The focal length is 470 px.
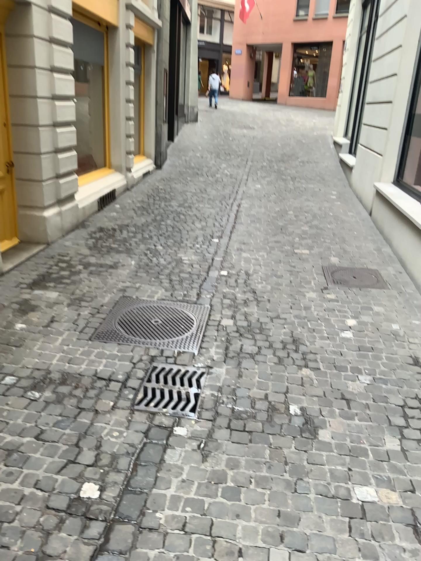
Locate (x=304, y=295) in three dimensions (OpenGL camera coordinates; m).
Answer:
(0.89, -0.20, -4.37)

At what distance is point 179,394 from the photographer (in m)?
2.89

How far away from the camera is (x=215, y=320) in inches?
153

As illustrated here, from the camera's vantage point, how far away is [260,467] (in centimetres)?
231

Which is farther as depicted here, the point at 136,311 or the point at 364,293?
the point at 364,293

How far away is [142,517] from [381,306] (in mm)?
3012

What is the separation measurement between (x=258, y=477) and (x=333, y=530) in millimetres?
415

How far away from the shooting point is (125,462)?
7.52ft

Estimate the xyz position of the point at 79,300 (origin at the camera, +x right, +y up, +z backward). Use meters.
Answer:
(-1.14, -0.23, -4.07)

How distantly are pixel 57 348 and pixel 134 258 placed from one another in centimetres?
177

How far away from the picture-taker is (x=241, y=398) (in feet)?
9.41

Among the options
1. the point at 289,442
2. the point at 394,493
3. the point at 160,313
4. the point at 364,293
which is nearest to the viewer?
the point at 394,493

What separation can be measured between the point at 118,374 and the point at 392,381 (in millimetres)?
1808

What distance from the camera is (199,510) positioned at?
2.02m

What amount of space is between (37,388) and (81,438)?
58cm

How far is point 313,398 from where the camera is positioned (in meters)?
2.88

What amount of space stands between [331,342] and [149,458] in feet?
5.86

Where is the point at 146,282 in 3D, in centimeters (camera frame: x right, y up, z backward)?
(-60, -8, -449)

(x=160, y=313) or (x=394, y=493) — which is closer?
(x=394, y=493)

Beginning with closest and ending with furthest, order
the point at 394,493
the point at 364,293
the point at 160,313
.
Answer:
the point at 394,493
the point at 160,313
the point at 364,293

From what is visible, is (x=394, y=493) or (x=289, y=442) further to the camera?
(x=289, y=442)

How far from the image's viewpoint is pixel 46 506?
201cm

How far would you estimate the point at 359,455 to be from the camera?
242cm
